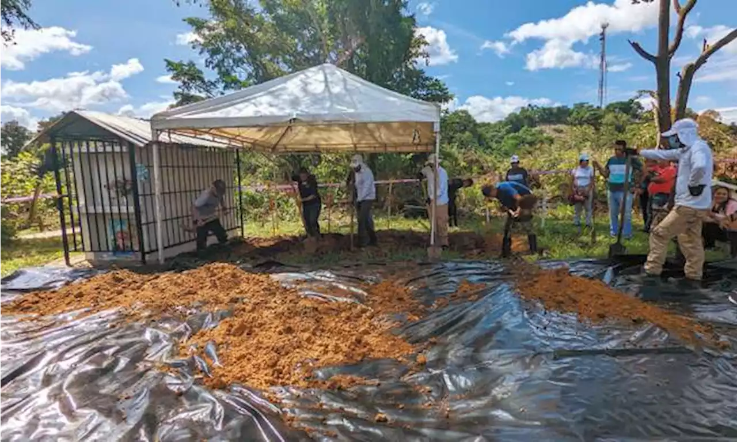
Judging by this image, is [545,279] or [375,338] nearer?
[375,338]

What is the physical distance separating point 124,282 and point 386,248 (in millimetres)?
3860

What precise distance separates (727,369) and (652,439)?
1.11 meters

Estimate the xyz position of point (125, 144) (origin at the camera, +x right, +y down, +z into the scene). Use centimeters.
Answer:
(-370, -117, 698)

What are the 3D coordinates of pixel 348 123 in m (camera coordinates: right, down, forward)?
(-0.28, -1.38, 6.50)

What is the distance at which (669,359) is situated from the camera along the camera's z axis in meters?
2.85

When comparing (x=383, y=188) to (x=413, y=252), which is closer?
(x=413, y=252)

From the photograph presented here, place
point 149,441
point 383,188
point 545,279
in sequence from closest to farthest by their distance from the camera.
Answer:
point 149,441 → point 545,279 → point 383,188

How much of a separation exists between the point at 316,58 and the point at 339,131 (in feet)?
24.6

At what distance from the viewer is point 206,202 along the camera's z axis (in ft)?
24.6

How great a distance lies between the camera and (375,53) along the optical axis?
43.2ft

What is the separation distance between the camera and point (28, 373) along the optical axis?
2982 millimetres

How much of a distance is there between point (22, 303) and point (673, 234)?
6.66 metres

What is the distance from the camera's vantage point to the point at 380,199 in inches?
531

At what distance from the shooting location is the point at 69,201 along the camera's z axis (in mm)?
7078

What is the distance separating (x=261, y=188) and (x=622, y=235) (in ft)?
31.0

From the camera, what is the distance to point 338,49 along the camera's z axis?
561 inches

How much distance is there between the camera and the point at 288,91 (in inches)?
275

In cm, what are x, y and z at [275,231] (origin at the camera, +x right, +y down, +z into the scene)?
(-205, 24, 1011)

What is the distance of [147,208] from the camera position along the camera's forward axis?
23.5 ft

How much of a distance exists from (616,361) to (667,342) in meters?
0.51

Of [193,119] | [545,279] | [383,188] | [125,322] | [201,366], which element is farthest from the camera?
[383,188]

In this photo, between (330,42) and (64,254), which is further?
(330,42)
